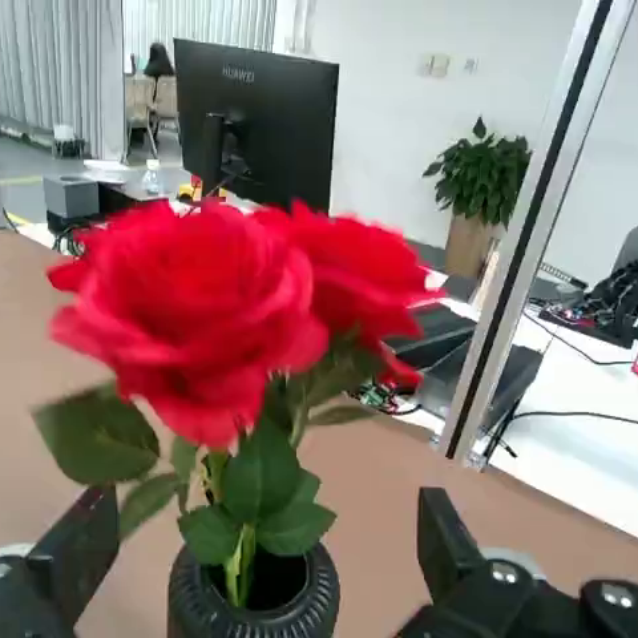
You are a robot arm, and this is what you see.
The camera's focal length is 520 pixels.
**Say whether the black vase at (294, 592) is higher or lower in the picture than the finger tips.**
lower

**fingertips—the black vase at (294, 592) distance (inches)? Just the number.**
5.0

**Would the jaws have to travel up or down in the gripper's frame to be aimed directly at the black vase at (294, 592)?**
down

